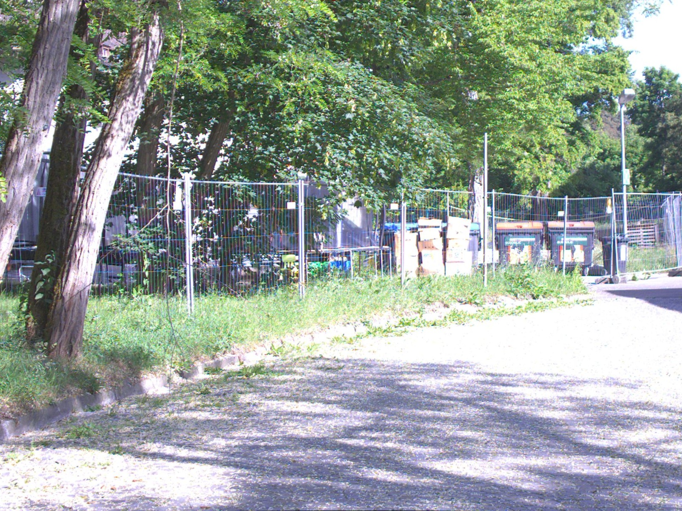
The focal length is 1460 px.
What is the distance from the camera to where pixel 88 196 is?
13369 millimetres

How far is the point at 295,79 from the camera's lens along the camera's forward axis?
69.3ft

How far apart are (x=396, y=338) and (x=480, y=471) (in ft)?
30.4

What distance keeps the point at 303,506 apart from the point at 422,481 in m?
0.95

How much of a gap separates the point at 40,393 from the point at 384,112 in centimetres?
1137

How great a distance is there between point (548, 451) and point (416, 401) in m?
2.63

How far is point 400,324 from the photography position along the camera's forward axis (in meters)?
19.4

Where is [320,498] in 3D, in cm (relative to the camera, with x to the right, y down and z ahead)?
(-11, 131, 790)

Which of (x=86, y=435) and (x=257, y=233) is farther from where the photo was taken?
(x=257, y=233)

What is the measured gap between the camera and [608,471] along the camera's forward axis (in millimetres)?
8655

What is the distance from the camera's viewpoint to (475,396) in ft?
40.2

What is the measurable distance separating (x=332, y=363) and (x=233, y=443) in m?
5.21

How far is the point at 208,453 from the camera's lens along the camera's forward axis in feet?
30.7

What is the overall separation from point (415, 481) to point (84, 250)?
5227 millimetres

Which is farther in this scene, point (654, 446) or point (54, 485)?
point (654, 446)

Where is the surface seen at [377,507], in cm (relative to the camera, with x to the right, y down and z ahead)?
(19, 130, 758)

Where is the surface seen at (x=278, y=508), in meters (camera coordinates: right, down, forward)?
(-0.32, 1.30, 7.58)

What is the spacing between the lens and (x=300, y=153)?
2161 cm

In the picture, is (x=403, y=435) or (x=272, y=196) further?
(x=272, y=196)

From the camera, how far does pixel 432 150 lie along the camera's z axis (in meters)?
21.4

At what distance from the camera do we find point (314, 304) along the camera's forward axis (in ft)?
63.8

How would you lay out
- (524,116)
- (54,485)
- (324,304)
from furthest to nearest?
(524,116), (324,304), (54,485)

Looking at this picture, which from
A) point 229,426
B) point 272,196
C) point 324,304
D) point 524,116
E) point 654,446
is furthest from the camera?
point 524,116
